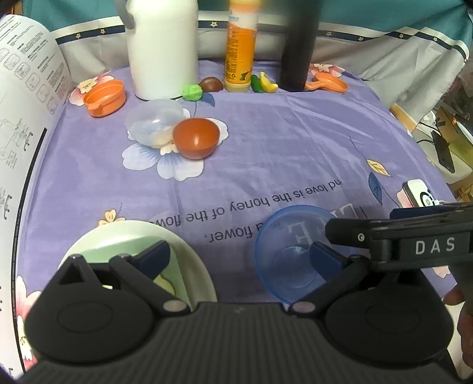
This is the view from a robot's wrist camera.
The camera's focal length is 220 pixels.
Does the width of the orange bowl at <197, 137> exceed 30 mm? yes
camera to the white plate at <189, 251> distance pls
Report lengths in millimetres. Leave out the unit. 204
How far from the orange bowl at <197, 137> is the white plate at <189, 251>, in millimetres? Leave out the unit. 155
How far is the orange bowl at <197, 137> from me, looking through this camera, in millimetres? Leave out the unit. 287
